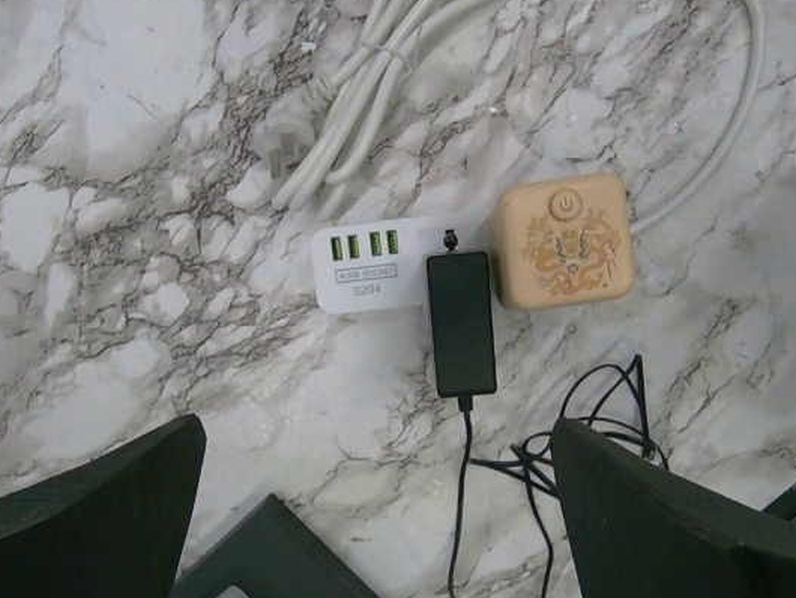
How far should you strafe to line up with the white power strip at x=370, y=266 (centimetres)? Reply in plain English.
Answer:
Compared with the fingertips, the white power strip at x=370, y=266 sits off to the side by 1.1 cm left.
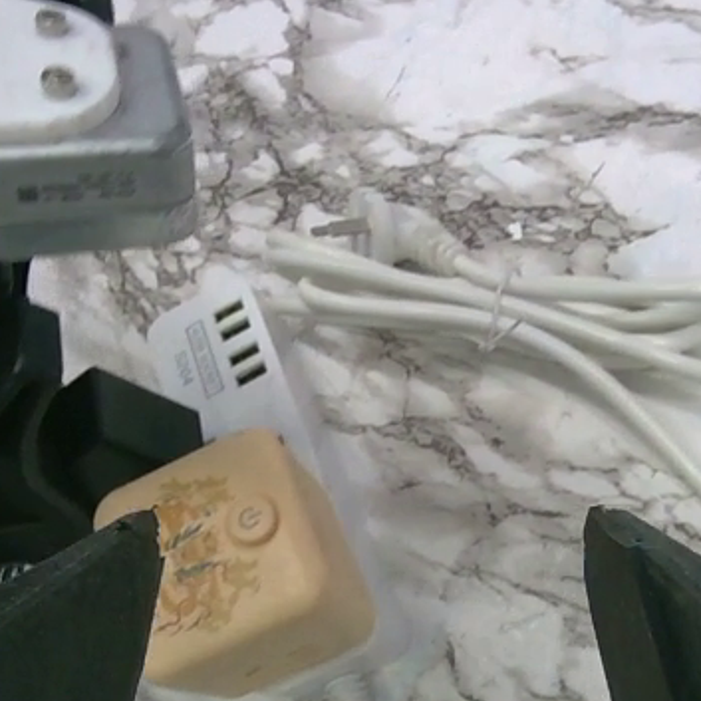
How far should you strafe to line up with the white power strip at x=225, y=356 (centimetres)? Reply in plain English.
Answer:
Compared with the fingertips, the white power strip at x=225, y=356 sits off to the side by 6.3 cm left.
